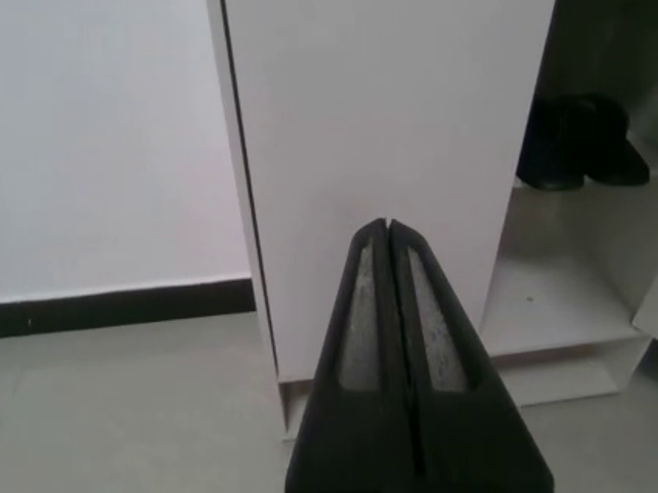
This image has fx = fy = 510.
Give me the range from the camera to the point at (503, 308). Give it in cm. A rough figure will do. 63 centimeters
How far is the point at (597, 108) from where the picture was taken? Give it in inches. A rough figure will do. 22 inches
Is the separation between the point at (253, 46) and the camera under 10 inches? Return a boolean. False
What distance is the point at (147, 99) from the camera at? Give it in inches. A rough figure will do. 24 inches
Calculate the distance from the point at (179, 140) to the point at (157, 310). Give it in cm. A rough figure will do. 28 centimeters
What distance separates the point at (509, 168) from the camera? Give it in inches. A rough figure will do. 17 inches
